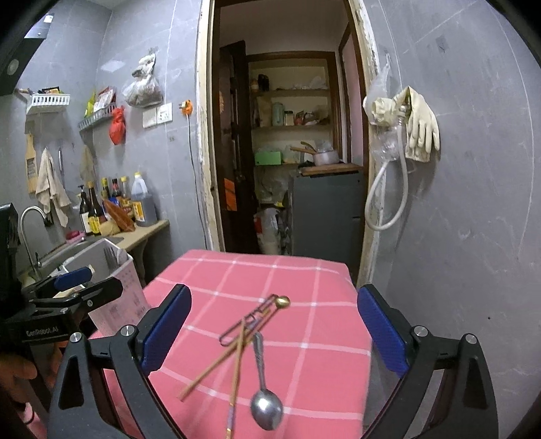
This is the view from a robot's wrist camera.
Is the surface at [436, 305] or the surface at [121, 163] the nearer one? It's the surface at [436, 305].
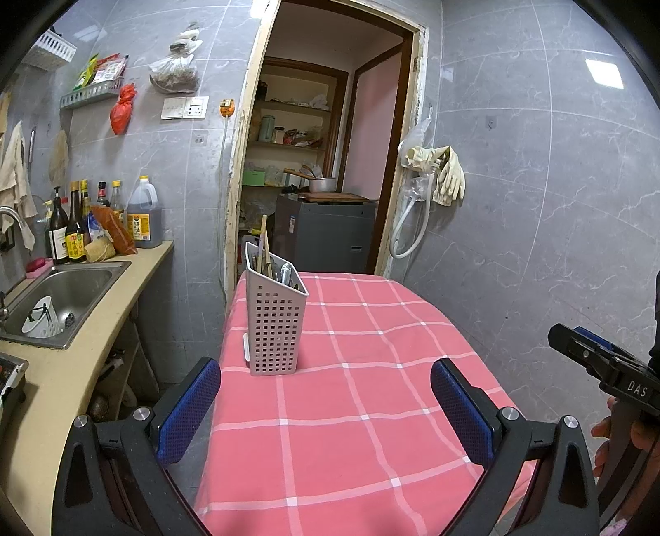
Is the surface at [357, 243] or the surface at [429, 294] the nearer one? It's the surface at [429, 294].
